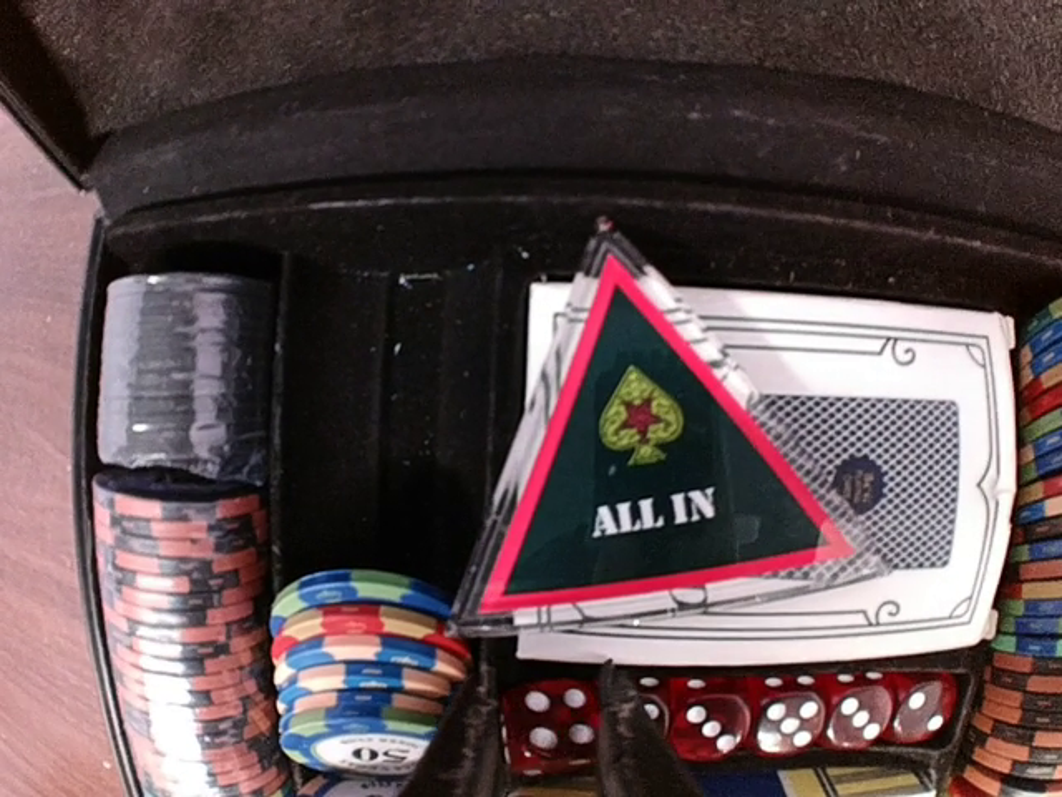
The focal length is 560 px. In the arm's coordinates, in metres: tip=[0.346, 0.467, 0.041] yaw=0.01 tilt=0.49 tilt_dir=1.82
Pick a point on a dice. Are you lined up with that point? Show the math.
Dice: pixel (709, 706)
Going straight down, the gripper lands at: (548, 696)
Error right in the picture ≈ 0.030 m
Error up in the picture ≈ -0.005 m
Picture right, in the arm's axes = (cos(yaw), sin(yaw)) = (cos(0.01), sin(0.01)) = (1.000, 0.010)
Picture up, in the arm's axes = (-sin(yaw), cos(yaw)) = (-0.010, 1.000)
Move = error right × picture right + error up × picture up = 0.030 × (1.000, 0.010) + (-0.005) × (-0.010, 1.000) = (0.030, -0.005) m
New position = tip + move = (0.346, 0.467) + (0.030, -0.005) = (0.376, 0.462) m
Distance to move = √(0.030² + (-0.005)²) = 0.030 m
Lined up (within 0.02 m)? 0.030 ≥ 0.02, so no
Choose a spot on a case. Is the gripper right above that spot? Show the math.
Case: pixel (404, 198)
Going straight down, the gripper lands at: (548, 696)
Error right in the picture ≈ -0.017 m
Error up in the picture ≈ 0.084 m
Picture right, in the arm's axes = (cos(yaw), sin(yaw)) = (cos(0.01), sin(0.01)) = (1.000, 0.010)
Picture up, in the arm's axes = (-sin(yaw), cos(yaw)) = (-0.010, 1.000)
Move = error right × picture right + error up × picture up = -0.017 × (1.000, 0.010) + 0.084 × (-0.010, 1.000) = (-0.018, 0.084) m
New position = tip + move = (0.346, 0.467) + (-0.018, 0.084) = (0.328, 0.551) m
Distance to move = √((-0.018)² + 0.084²) = 0.086 m
Lined up (within 0.02 m)? 0.086 ≥ 0.02, so no
